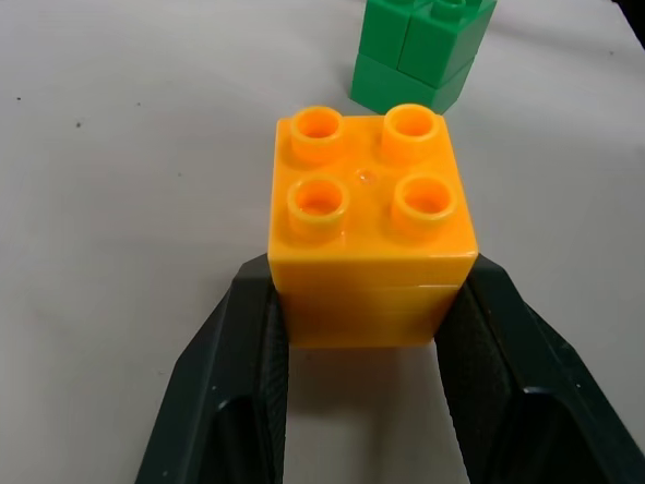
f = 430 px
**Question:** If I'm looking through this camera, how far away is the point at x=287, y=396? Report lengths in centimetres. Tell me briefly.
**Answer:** The point at x=287, y=396 is at a depth of 8.3 centimeters.

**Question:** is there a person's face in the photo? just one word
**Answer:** no

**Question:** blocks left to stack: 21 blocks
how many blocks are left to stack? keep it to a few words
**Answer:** 21 blocks

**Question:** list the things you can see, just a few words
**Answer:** yellow-orange block, green blocks, black gripper fingers, pale surface

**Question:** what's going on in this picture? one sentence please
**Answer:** a black gripper is holding a yellow-orange toy block with four studs over a pale surface, with some green blocks behind it.

